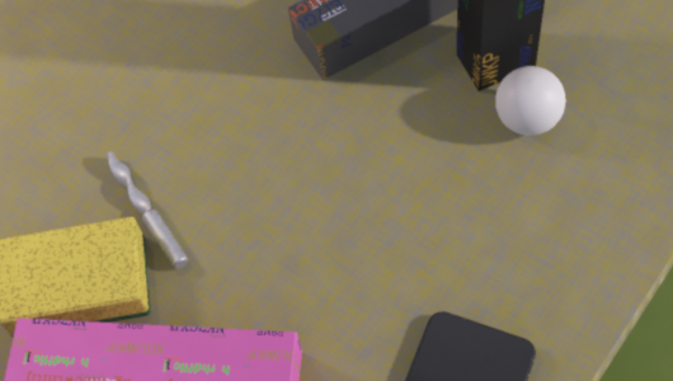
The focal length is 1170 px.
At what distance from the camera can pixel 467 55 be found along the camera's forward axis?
827 millimetres

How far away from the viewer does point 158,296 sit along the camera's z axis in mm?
783

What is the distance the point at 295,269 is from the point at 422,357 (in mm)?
107

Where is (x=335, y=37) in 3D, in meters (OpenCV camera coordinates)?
(0.000, -0.107, 0.822)

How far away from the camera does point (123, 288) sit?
2.472 ft

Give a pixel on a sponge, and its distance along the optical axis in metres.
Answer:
[74,274], 0.761 metres

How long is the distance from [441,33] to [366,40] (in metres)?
0.061

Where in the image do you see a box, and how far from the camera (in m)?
(379, 4), 0.832 m

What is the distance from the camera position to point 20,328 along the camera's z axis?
0.741 metres

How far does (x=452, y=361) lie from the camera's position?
737mm

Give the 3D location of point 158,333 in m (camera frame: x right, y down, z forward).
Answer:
(-0.112, 0.089, 0.732)

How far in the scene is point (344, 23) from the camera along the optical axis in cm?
82.7

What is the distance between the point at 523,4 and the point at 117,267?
316 mm

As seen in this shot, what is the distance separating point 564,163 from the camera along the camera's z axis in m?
0.807

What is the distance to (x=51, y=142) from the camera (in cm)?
84.6
